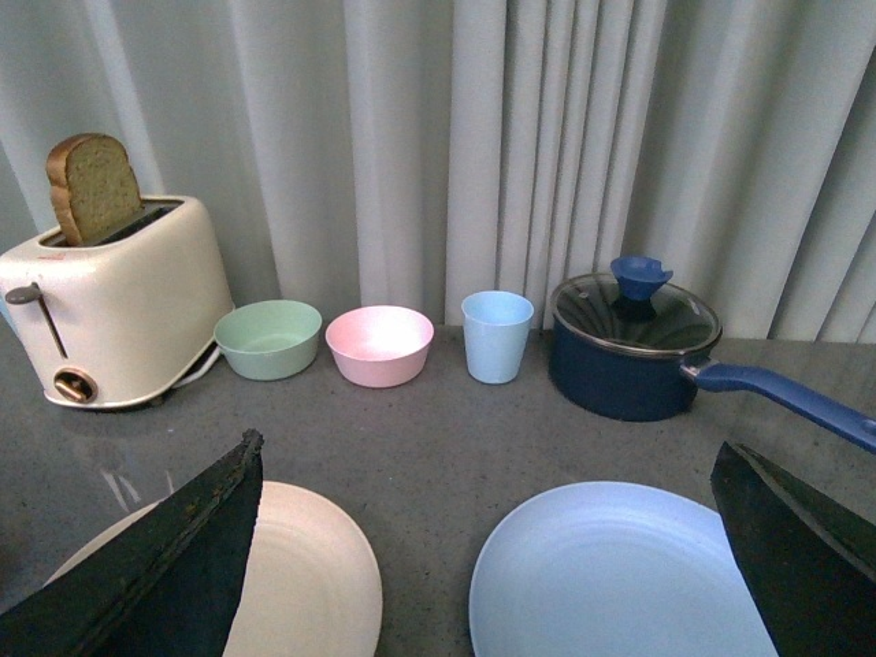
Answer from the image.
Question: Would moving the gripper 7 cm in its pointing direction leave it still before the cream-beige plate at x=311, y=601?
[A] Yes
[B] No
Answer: A

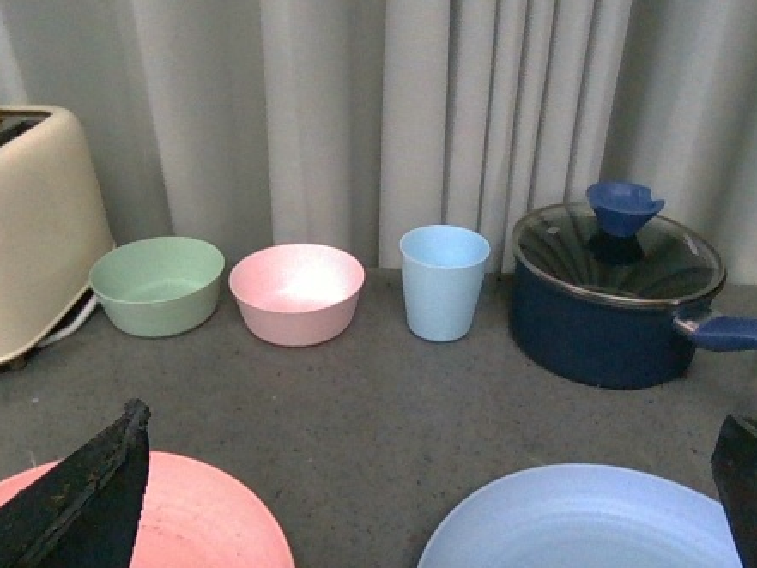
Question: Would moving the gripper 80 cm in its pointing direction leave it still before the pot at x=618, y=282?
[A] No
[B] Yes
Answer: A

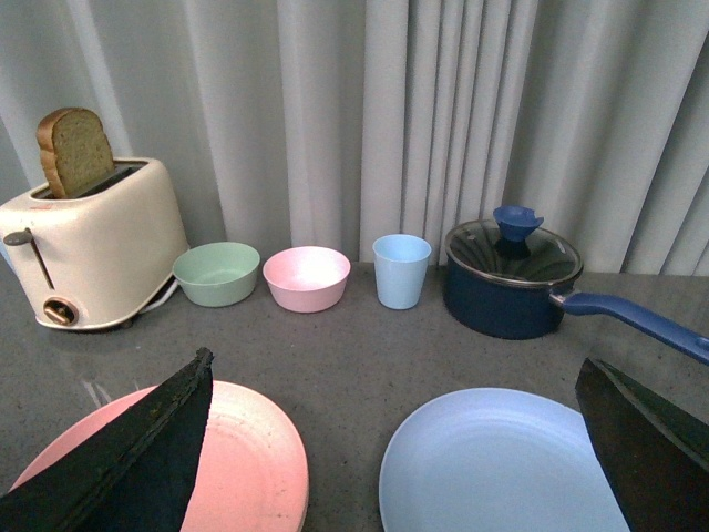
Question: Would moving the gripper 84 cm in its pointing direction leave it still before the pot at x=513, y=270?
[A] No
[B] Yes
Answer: A

